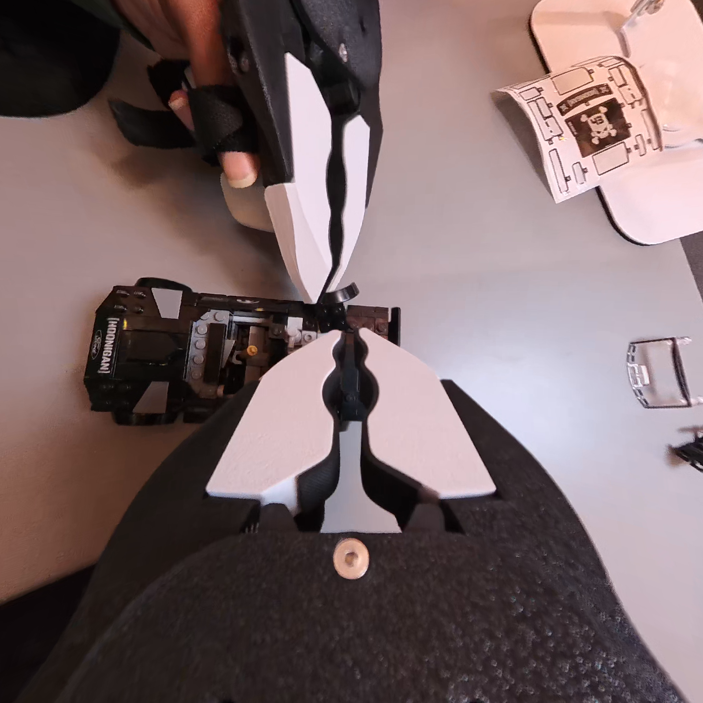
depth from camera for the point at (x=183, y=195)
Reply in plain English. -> Along the camera's viewing axis, the point at (x=183, y=195) is 192 millimetres out.
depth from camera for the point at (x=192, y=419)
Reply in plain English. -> Along the camera's viewing axis, the point at (x=192, y=419) is 161 millimetres out.
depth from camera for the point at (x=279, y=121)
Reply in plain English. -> Along the camera's viewing axis, the point at (x=279, y=121) is 106 millimetres out.
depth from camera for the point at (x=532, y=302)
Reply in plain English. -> Along the camera's viewing axis, the point at (x=532, y=302) is 213 millimetres out.
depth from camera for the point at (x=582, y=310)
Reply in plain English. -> Along the camera's viewing axis, the point at (x=582, y=310) is 216 millimetres out.
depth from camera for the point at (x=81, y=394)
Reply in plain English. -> Along the camera's viewing axis, the point at (x=81, y=394) is 169 millimetres out.
